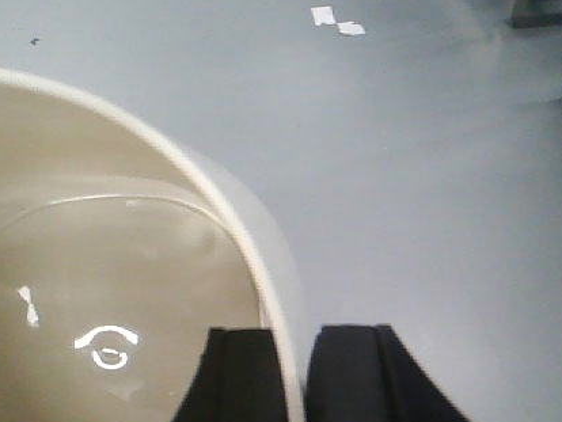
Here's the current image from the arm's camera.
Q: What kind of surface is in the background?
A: It is a smooth, plain grey surface that looks like a floor.
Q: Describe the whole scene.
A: A large, pale, rounded container with a smooth rim fills the left side of the view, and shiny reflections show inside it. Dark gripper fingers reach in from the bottom edge, one of them seen over the container and the other beside it. Behind them is a plain grey surface with two small white patches near the top and a dark object at the top right corner.
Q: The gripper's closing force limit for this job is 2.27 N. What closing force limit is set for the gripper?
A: The closing force limit is 2.27 N.
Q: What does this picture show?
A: It shows a close view of a pale, round-rimmed container at a gripper's dark fingers, with a grey surface behind.
Q: How far does the spot at (208,7) lie from the point of view of this shot, in m? A rough figure will do. Answer in JSON.
A: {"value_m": 1.7}
Q: Give me the range from the camera to the spot at (431,348). [m] A rough figure will do. Answer in JSON.
A: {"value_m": 1.2}
Q: How far is the white bin at (44,282) from me, looking through this camera, in m? A rough figure will do. Answer in JSON.
A: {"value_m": 0.2}
Q: is the spot at (440,356) nearer to camera compared to the spot at (452,118)
Answer in JSON.
A: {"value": true}
